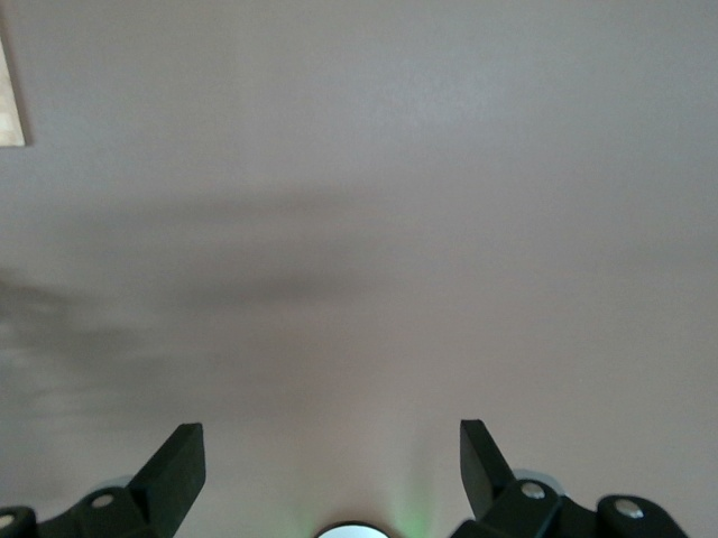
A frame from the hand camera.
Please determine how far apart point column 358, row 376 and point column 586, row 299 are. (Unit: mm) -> Straight line: 323 mm.
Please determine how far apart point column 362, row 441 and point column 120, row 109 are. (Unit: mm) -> Straight line: 539 mm.
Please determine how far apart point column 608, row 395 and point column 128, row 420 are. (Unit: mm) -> Straight line: 692 mm.
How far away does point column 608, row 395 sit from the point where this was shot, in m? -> Its depth is about 0.617 m.
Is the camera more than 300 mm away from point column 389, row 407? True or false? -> True.
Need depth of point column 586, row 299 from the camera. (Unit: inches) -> Close to 22.6 in.
